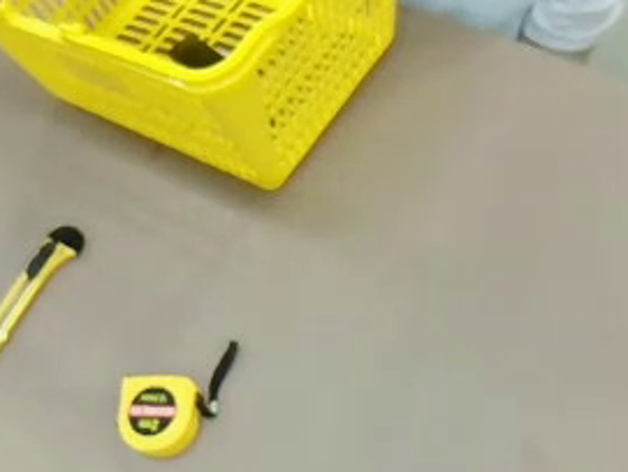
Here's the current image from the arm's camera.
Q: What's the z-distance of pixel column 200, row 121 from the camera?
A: 0.609 m
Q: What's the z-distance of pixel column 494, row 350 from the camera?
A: 0.585 m
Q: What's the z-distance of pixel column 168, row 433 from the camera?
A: 0.579 m
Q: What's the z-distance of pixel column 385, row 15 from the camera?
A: 0.674 m
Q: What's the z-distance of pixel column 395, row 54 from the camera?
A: 0.738 m
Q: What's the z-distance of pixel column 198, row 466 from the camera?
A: 0.585 m
